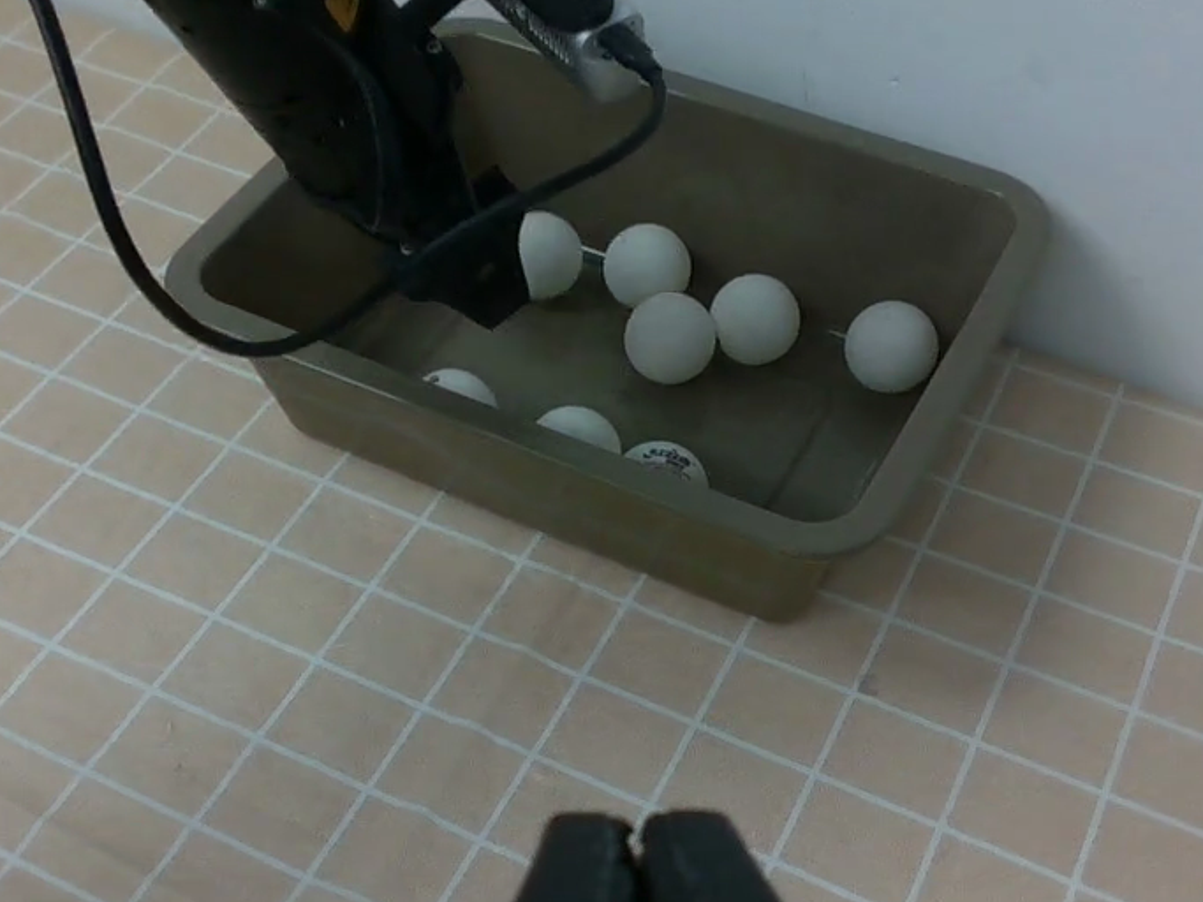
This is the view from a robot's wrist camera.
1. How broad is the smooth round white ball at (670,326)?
4.0 centimeters
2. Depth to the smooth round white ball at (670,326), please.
69.4 centimeters
